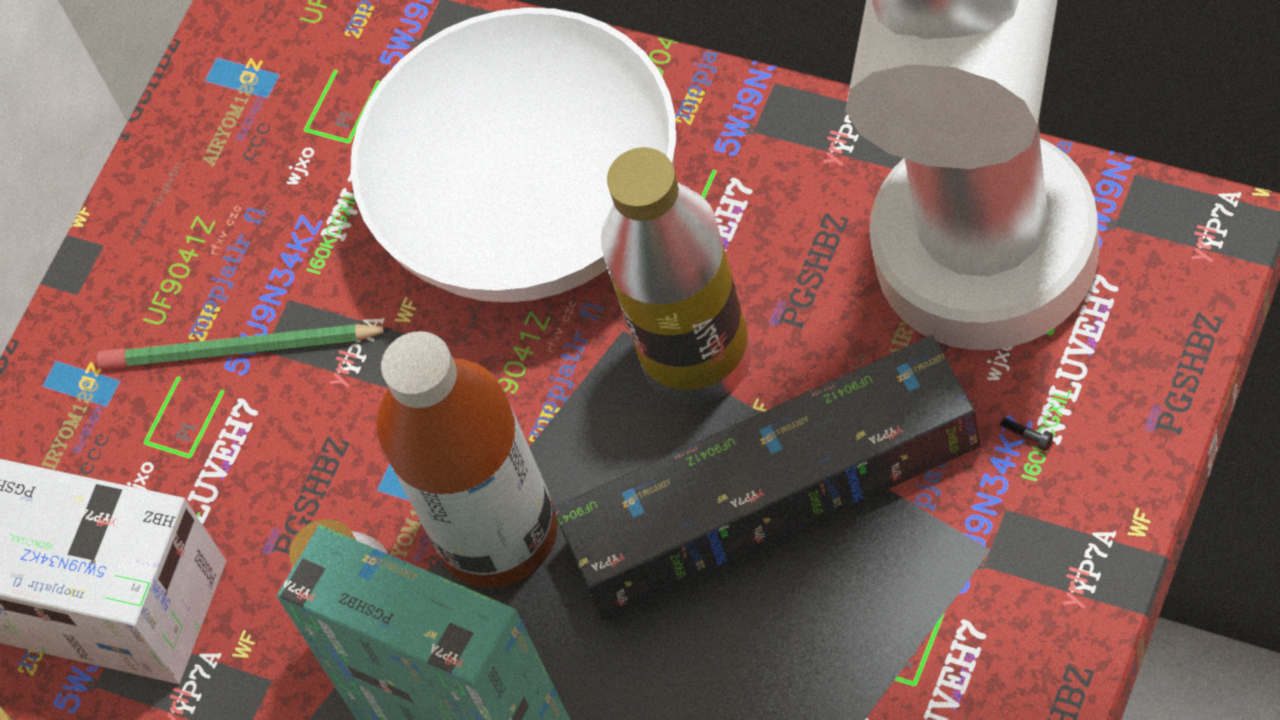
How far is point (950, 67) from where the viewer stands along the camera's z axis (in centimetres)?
129.7

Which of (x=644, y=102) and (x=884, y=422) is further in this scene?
(x=644, y=102)

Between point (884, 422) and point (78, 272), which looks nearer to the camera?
point (884, 422)

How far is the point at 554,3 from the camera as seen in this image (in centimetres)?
194.5

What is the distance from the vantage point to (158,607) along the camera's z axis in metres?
1.443

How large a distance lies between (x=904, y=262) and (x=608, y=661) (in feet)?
0.764

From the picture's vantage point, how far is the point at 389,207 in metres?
1.552

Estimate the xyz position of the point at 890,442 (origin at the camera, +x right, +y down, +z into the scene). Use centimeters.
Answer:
(11.4, 3.8, 143.8)

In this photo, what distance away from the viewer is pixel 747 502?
143.6 cm

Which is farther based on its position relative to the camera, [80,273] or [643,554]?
[80,273]

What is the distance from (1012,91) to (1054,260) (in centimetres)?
18.4

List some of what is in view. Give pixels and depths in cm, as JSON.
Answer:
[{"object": "pencil", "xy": [235, 345], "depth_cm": 155.6}, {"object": "bolt", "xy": [1029, 433], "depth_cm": 146.3}]

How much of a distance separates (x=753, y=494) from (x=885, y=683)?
0.104 meters

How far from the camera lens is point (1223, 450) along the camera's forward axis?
212.3 centimetres

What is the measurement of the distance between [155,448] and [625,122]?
281 millimetres

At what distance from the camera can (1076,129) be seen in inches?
72.20

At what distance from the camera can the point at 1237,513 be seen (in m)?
2.200

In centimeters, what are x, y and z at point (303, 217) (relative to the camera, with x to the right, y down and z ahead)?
(-17.0, -7.2, 159.5)
